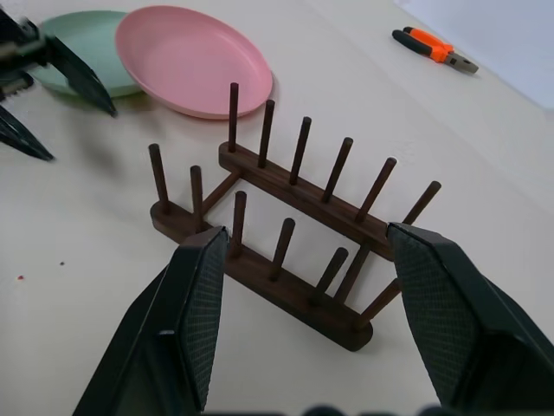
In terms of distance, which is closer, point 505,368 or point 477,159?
point 505,368

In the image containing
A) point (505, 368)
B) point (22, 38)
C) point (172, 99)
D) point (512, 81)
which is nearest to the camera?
point (505, 368)

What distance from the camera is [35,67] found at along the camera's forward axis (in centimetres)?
26.8

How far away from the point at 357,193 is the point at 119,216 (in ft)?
0.733

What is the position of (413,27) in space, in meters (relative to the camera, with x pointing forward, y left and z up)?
(0.607, -0.252, 0.325)

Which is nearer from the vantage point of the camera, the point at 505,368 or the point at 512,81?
the point at 505,368

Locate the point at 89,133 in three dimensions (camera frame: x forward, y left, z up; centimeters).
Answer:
(33.6, 18.1, 7.5)

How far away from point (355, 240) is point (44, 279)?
25.3 centimetres

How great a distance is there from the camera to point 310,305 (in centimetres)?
25.9

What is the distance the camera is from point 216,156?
350 millimetres

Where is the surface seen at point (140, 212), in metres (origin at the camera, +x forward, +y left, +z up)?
(0.292, 0.113, -0.004)

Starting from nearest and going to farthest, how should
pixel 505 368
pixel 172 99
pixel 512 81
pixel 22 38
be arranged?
1. pixel 505 368
2. pixel 22 38
3. pixel 172 99
4. pixel 512 81

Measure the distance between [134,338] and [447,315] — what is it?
2.45 inches

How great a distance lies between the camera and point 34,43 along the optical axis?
0.846 ft

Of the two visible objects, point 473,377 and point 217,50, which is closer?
point 473,377

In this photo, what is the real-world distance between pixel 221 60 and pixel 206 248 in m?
0.416

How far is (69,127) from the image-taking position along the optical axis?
336 mm

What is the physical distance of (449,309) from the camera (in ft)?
0.230

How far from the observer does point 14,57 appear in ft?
0.816

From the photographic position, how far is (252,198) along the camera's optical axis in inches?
12.93

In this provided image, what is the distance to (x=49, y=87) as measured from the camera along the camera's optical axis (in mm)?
352

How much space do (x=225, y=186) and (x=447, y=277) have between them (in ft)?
0.867
